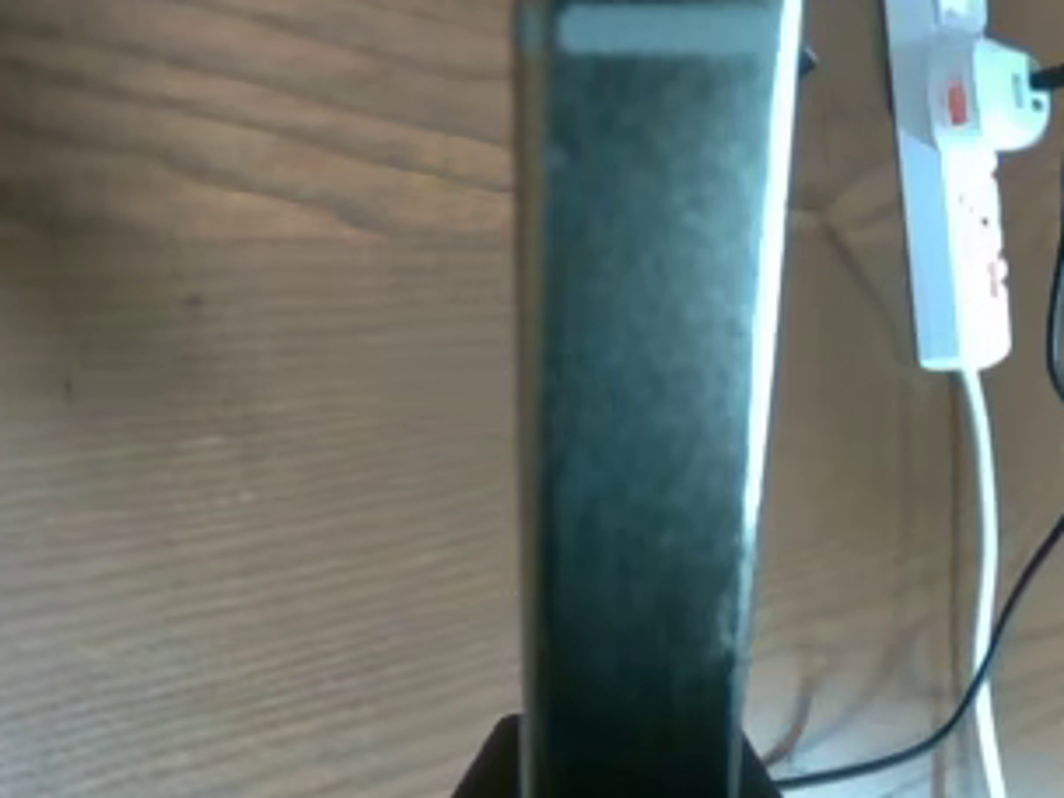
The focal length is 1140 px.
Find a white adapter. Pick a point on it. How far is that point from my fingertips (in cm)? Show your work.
Where the fingertips would meet: pixel (610, 780), depth ≈ 9.5 cm
White adapter: pixel (967, 99), depth ≈ 50.1 cm
Forward = object depth - fingertip depth = 50.1 - 9.5 = 40.6 cm
Right of the fingertips ≈ 15.4 cm
Down from the fingertips ≈ -15.6 cm
Total distance = √(forward² + right² + down²) = √(40.6² + 15.4² + (-15.6)²) = 46.1 cm
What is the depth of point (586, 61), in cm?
5.2
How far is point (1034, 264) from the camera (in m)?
0.655
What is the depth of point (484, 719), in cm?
35.2
